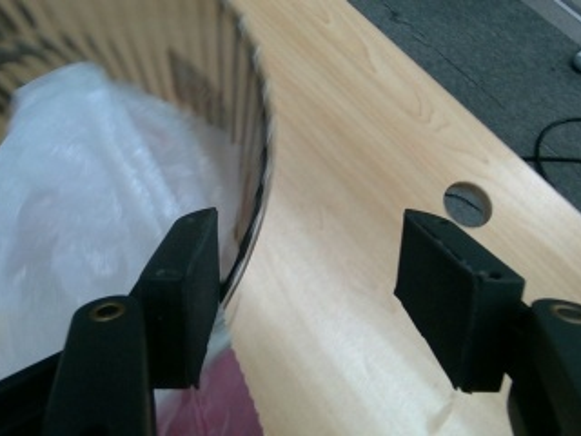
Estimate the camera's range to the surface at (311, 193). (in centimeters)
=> It's roughly 38.8 centimeters from the lens.
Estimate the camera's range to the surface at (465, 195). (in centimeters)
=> It's roughly 40.8 centimeters from the lens.
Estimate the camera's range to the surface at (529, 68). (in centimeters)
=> It's roughly 130.5 centimeters from the lens.
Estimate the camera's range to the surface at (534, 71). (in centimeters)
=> It's roughly 130.4 centimeters from the lens.
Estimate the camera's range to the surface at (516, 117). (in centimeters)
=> It's roughly 123.5 centimeters from the lens.
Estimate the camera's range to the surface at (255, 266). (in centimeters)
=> It's roughly 35.8 centimeters from the lens.
